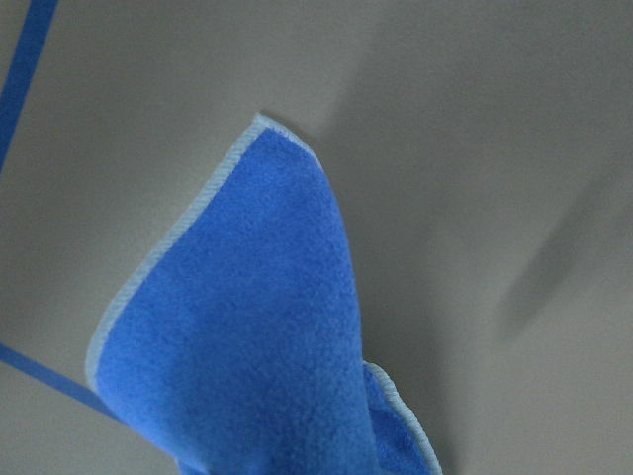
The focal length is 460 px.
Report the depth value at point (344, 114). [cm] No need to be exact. roughly 18 centimetres
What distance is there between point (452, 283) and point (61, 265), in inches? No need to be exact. roughly 7 inches
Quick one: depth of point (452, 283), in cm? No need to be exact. roughly 20 centimetres
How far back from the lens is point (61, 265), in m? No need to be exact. roughly 0.21 metres
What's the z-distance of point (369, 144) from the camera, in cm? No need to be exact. roughly 19 centimetres
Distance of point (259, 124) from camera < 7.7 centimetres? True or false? false
